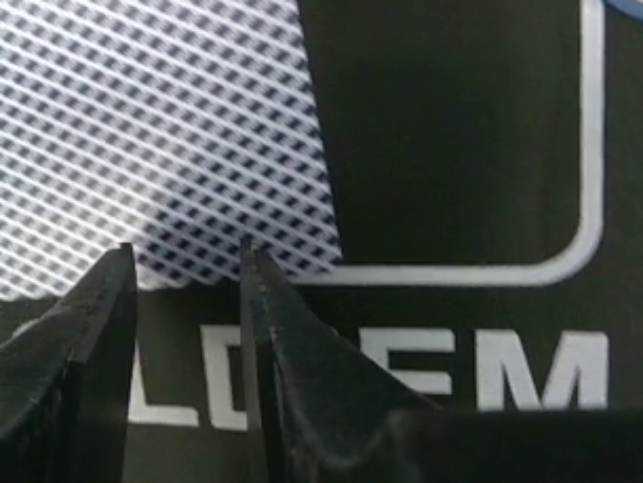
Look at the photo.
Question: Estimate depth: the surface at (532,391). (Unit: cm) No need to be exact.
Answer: 15

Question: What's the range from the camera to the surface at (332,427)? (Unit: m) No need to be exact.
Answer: 0.08

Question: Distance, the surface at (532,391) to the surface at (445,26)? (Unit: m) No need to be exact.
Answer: 0.07

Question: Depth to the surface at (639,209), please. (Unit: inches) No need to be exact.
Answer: 5

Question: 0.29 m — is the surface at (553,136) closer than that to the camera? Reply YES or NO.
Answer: YES.

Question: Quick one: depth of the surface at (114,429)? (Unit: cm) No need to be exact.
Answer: 13

